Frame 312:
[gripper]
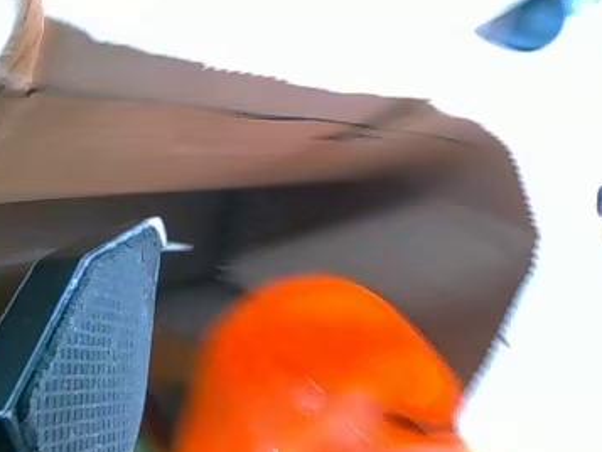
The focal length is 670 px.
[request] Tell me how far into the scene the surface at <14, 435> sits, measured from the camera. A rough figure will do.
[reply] 62 mm
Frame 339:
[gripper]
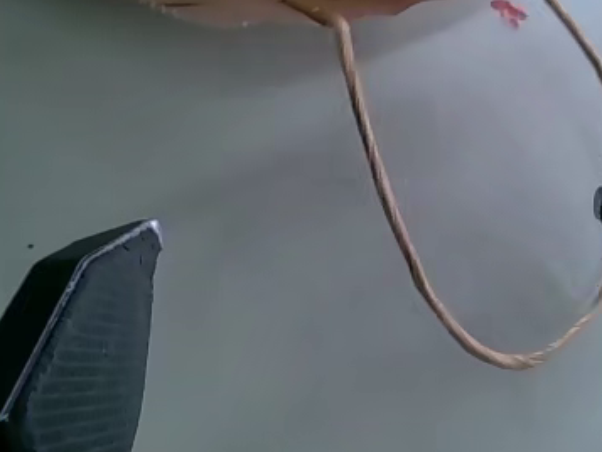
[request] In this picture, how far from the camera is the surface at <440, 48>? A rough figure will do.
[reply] 205 mm
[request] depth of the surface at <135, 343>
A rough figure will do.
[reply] 94 mm
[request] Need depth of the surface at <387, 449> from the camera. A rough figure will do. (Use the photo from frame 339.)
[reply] 149 mm
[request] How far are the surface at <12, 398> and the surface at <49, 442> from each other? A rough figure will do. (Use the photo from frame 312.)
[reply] 7 mm
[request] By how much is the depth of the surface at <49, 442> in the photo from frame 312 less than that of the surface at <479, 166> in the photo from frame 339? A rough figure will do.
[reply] 119 mm
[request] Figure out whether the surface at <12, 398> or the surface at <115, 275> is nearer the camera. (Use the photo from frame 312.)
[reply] the surface at <12, 398>
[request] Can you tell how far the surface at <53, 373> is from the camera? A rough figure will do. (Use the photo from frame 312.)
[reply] 67 mm
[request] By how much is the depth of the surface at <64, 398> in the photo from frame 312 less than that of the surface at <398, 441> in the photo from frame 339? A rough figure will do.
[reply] 80 mm
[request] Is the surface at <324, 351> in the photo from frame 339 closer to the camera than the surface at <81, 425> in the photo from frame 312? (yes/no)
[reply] no
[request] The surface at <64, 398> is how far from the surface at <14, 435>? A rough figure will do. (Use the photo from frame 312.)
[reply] 8 mm
